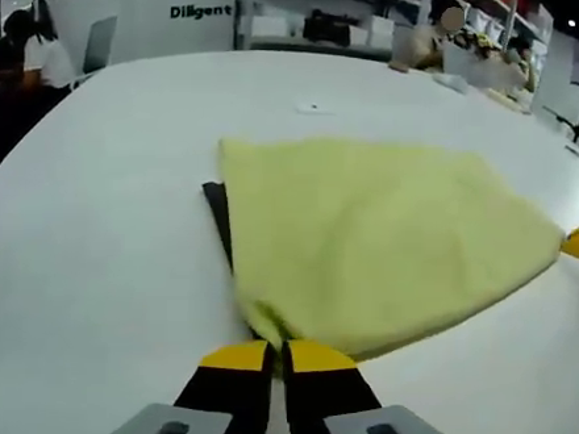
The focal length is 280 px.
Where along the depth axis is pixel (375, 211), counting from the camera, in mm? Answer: 212 millimeters.
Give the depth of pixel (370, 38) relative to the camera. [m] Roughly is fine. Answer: 1.95 meters.
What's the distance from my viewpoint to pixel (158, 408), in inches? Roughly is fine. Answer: 2 inches.
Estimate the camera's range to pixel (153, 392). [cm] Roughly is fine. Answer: 10 centimeters.
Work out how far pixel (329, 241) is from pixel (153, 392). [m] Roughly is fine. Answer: 0.14 meters.
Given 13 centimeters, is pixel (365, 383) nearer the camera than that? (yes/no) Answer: Yes.
